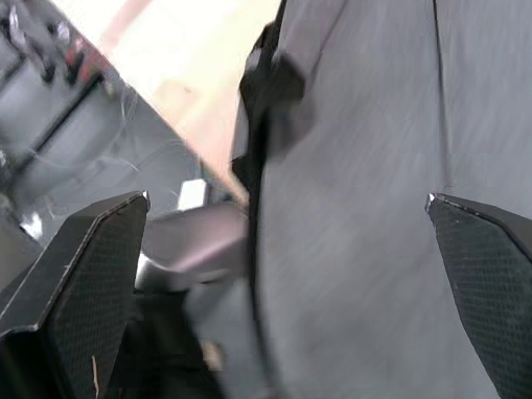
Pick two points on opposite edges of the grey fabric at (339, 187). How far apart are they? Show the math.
Real size ≈ 9.2 cm
Edge pixels: (262, 200), (444, 170)
Apparent size = sqrt((444 - 262)^2 + (200 - 170)^2) = 184 px
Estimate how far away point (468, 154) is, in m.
0.182
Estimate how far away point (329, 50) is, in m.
0.233
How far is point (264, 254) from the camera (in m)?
0.213
